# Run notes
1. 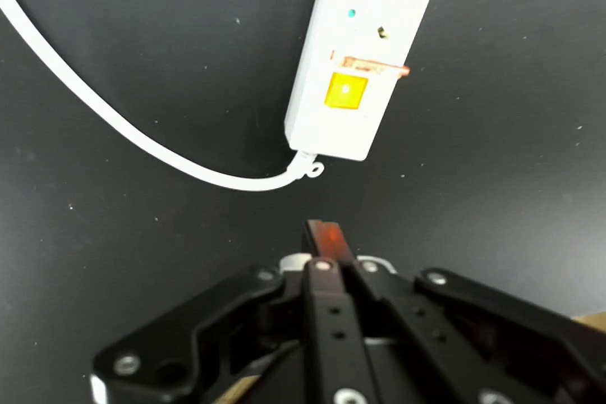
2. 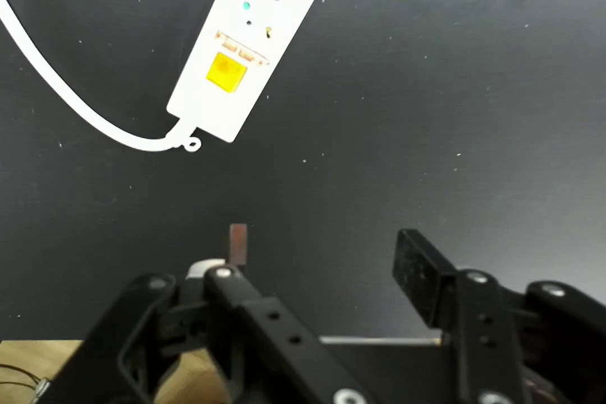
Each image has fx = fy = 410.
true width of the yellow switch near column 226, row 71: 20 millimeters
